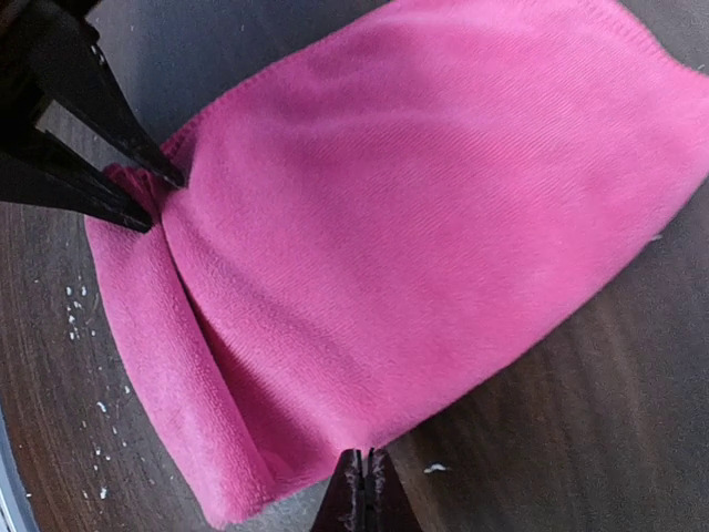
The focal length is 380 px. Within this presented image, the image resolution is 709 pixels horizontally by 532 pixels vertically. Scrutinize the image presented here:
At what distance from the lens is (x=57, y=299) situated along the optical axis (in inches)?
6.10

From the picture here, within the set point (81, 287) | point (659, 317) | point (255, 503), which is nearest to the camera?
point (255, 503)

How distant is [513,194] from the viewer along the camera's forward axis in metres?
0.113

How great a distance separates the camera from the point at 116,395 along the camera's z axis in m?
0.139

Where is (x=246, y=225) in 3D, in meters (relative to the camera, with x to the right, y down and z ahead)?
(-0.039, -0.013, 0.124)

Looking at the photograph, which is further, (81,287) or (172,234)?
(81,287)

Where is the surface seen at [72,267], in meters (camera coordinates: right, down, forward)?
(-0.150, 0.002, 0.156)

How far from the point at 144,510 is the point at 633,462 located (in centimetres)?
20.9

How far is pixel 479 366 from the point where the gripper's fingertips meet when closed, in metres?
0.043

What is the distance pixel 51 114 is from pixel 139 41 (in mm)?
84

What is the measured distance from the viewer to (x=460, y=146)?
11.9cm

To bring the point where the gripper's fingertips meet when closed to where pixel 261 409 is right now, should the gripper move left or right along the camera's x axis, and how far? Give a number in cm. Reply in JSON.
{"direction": "left", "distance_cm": 3.2}

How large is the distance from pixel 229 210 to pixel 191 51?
11.8 cm

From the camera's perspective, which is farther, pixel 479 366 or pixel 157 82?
pixel 157 82

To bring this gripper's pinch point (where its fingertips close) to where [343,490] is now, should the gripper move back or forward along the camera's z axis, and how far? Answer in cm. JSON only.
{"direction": "back", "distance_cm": 2.2}

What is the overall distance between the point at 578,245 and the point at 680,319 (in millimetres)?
66

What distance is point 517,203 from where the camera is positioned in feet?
0.368

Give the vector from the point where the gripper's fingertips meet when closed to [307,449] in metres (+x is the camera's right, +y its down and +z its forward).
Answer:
(-0.018, 0.003, 0.014)

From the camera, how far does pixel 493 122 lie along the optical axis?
0.119 m

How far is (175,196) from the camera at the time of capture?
5.28 inches

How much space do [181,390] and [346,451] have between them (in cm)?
5.5

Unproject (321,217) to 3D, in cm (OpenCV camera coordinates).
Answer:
(-1.2, -1.5, 12.1)

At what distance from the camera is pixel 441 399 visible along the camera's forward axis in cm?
10.3

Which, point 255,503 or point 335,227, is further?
point 335,227

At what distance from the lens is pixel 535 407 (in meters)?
0.115

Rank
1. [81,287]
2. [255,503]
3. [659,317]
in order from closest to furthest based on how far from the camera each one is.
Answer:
[255,503]
[659,317]
[81,287]

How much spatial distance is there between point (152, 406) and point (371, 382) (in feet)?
0.241
